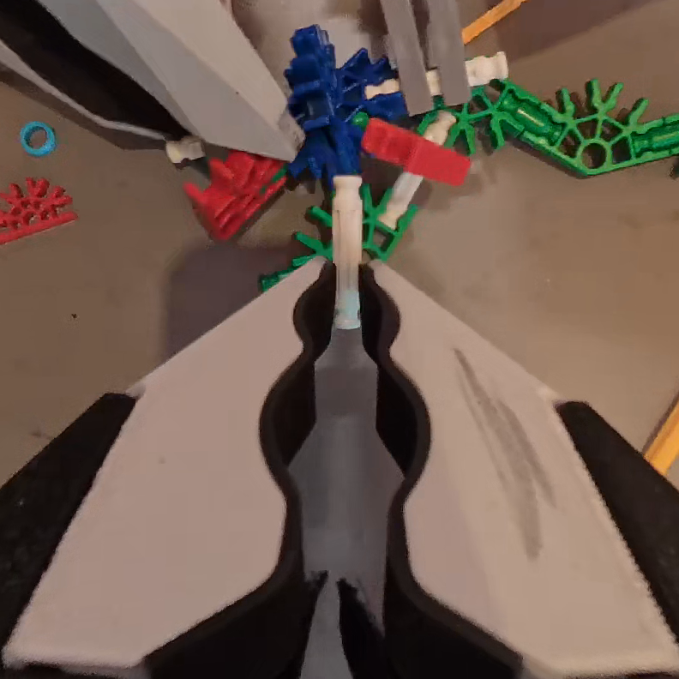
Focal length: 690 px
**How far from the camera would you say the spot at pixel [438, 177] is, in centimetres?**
about 15.3 centimetres

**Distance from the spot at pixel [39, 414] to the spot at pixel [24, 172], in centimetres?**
about 6.7 centimetres

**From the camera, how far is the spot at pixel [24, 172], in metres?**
about 0.192 metres

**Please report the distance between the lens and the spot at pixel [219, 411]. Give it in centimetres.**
about 9.3 centimetres

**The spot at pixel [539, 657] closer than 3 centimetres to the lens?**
no

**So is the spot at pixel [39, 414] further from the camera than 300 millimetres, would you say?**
no

